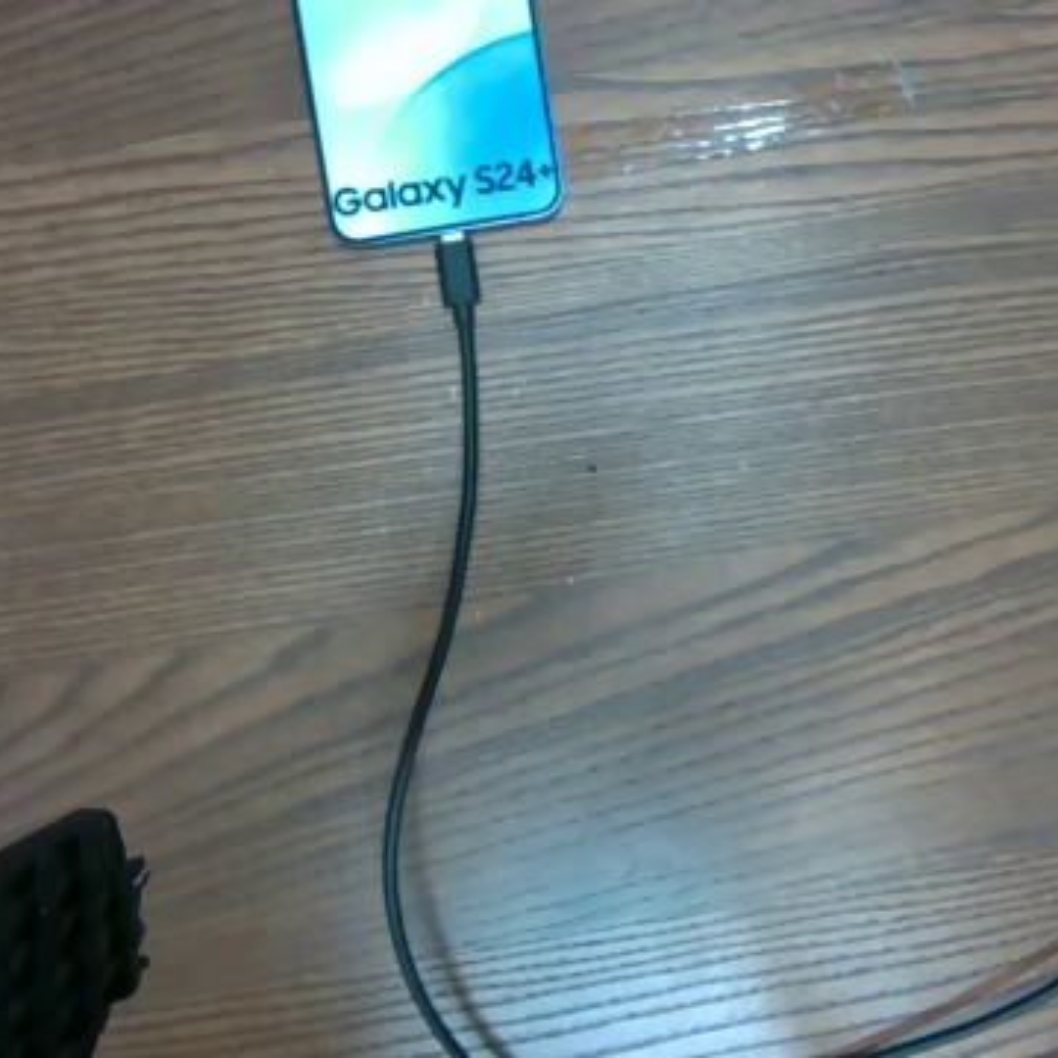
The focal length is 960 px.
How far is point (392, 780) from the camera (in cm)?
32.3
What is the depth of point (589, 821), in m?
0.326
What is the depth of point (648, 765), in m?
0.325
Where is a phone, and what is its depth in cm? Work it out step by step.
Location: (424, 69)
Opposite edges: (316, 126), (546, 91)
Size in pixels = sqrt((546 - 316)**2 + (126 - 91)**2) = 233 px
Physical size ~ 7.3 cm
Distance from the camera = focal length * physical size / size in pixels = 960 * 7.3 / 233 = 30.1 cm
